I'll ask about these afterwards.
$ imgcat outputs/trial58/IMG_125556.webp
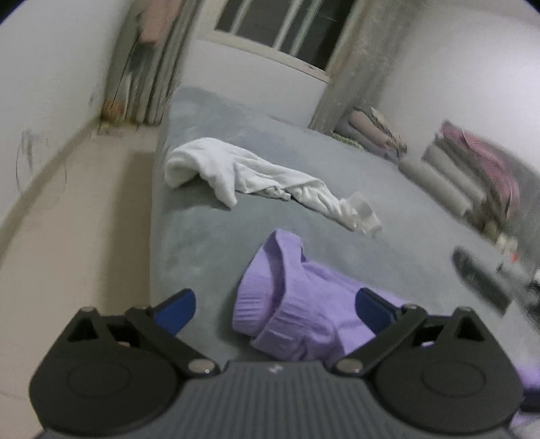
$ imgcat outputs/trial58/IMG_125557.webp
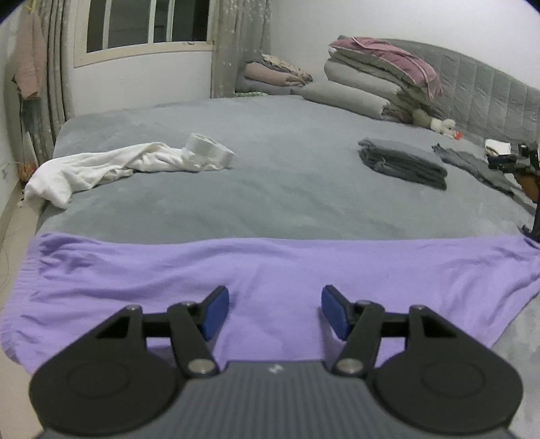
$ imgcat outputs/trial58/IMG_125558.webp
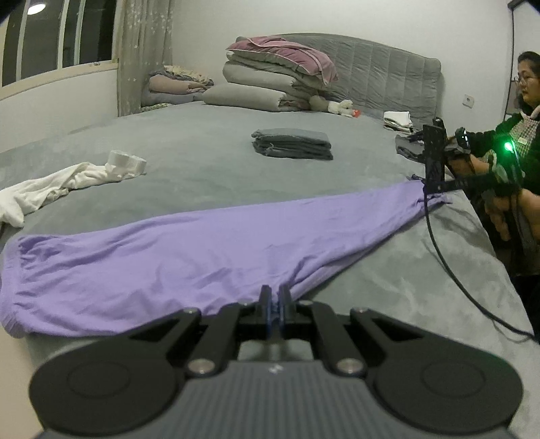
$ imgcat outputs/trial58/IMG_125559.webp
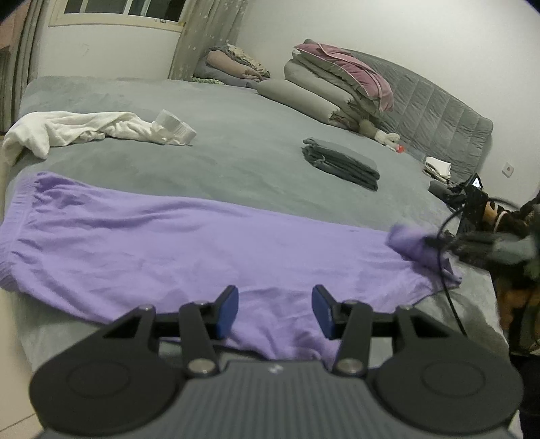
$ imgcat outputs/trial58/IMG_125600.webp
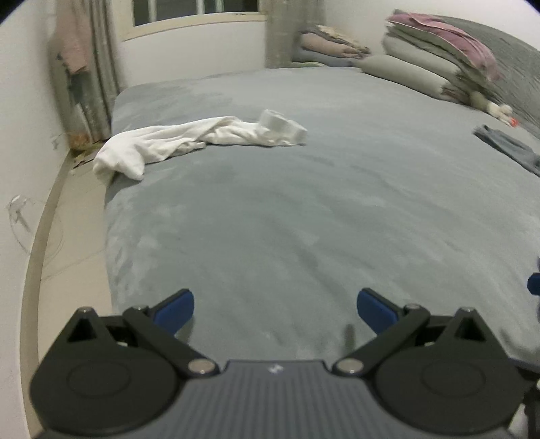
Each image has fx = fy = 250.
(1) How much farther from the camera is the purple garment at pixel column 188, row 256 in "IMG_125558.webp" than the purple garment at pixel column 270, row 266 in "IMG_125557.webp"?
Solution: 0.03 m
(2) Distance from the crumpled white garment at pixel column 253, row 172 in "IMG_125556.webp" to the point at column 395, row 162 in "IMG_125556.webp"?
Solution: 2.12 m
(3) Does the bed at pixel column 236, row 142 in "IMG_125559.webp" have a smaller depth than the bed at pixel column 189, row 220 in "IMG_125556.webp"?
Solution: no
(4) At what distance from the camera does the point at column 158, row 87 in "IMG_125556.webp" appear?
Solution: 1.62 m
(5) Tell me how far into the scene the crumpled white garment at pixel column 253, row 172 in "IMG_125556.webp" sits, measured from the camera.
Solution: 0.36 m
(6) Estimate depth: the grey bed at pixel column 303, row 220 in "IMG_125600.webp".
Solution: 0.25 m
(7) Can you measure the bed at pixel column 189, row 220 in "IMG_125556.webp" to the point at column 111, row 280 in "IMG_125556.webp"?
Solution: 0.57 m
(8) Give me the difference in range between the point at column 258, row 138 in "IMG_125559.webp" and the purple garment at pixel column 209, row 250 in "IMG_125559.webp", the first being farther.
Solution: 0.39 m
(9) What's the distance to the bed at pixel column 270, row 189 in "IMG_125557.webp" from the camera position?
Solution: 0.33 m
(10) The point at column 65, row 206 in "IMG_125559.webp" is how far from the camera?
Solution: 0.16 m
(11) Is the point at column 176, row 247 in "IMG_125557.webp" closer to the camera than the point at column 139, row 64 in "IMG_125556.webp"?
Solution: yes
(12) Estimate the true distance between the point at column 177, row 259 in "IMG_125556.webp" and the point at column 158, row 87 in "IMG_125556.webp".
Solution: 2.03 m
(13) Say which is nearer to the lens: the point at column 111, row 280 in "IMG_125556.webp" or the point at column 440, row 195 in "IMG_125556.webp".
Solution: the point at column 111, row 280 in "IMG_125556.webp"
